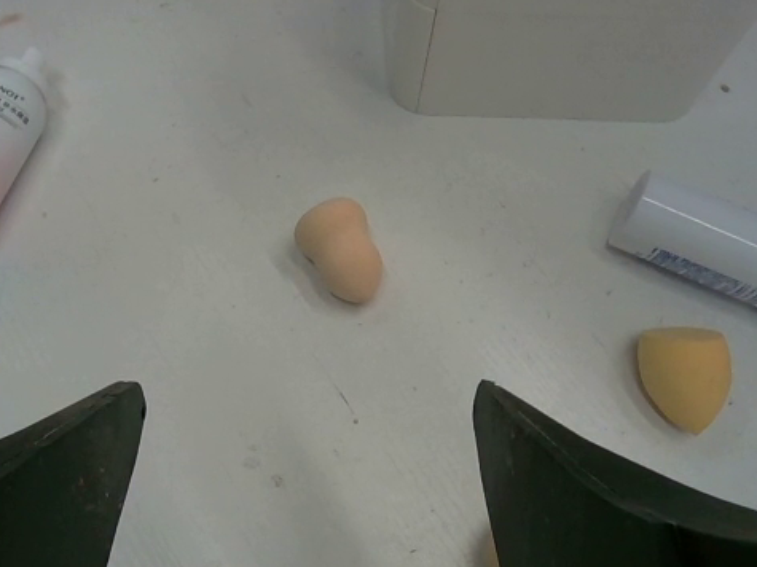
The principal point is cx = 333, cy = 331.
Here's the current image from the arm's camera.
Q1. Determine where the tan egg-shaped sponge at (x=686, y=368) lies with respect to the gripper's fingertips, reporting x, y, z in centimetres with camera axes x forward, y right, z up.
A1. [14.2, 17.2, -0.1]

